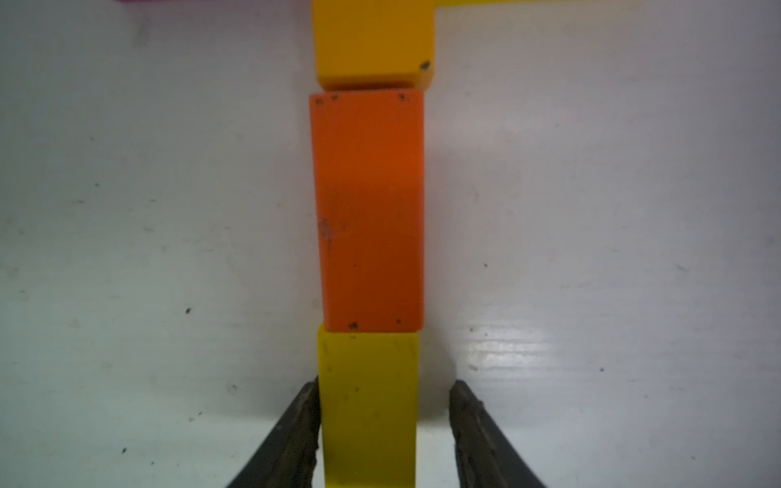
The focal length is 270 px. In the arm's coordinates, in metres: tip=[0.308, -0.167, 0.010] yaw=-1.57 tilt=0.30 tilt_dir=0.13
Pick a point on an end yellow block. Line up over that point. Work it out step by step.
End yellow block: pixel (369, 406)
Going straight down, the gripper lands at: (386, 395)
Offset right in the image ~ -0.005 m
Offset up in the image ~ 0.004 m
Image right, in the arm's axes = (cos(yaw), sin(yaw)) = (cos(-1.57), sin(-1.57)) = (0.001, -1.000)
Image up, in the arm's axes = (-sin(yaw), cos(yaw)) = (1.000, 0.001)
Move = offset right * image right + offset up * image up = -0.005 * (0.001, -1.000) + 0.004 * (1.000, 0.001) = (0.004, 0.005) m
New position = tip + move = (0.308, -0.167) + (0.004, 0.005) = (0.312, -0.162) m
Length of the move = sqrt(0.004**2 + 0.005**2) = 0.006 m
Lined up before the move (within 0.02 m)? 0.006 < 0.02, so yes
